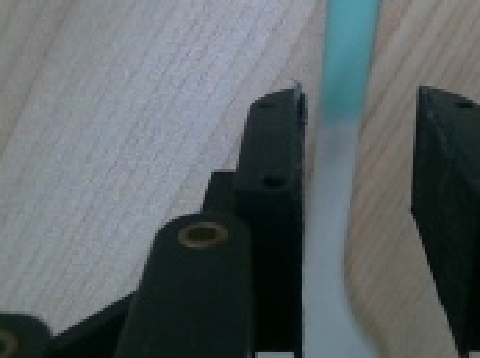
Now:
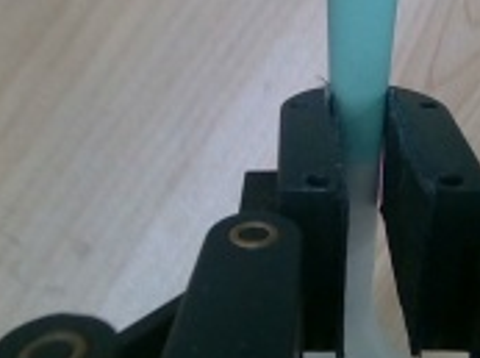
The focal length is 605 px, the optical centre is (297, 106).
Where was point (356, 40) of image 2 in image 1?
moved
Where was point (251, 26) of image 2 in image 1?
out of view
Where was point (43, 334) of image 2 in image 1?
on the gripper
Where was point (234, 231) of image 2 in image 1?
on the gripper
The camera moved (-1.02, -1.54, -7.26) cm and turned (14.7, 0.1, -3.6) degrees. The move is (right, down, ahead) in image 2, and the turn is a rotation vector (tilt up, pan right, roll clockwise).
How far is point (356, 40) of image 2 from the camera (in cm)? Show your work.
In image 1: it moved, so can't triangulate
Depth ≈ 8.9 cm
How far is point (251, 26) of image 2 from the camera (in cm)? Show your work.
In image 1: out of view, so can't triangulate
Depth ≈ 22.2 cm
